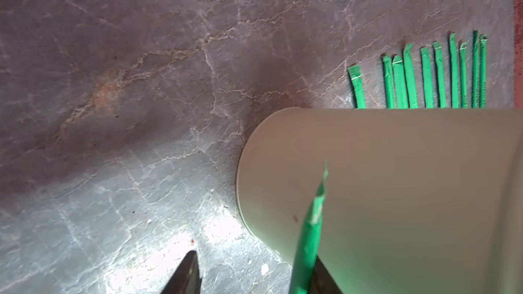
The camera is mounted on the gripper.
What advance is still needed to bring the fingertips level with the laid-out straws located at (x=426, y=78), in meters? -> The laid-out straws located at (x=426, y=78) is 0.237 m ahead.
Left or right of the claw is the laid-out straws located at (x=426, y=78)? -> From what I can see, right.
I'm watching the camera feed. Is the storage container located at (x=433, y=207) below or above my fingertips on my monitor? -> The storage container located at (x=433, y=207) appears above the fingertips in the photo.
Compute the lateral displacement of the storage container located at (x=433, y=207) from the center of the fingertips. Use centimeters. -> Just about 5.7 cm to the right.
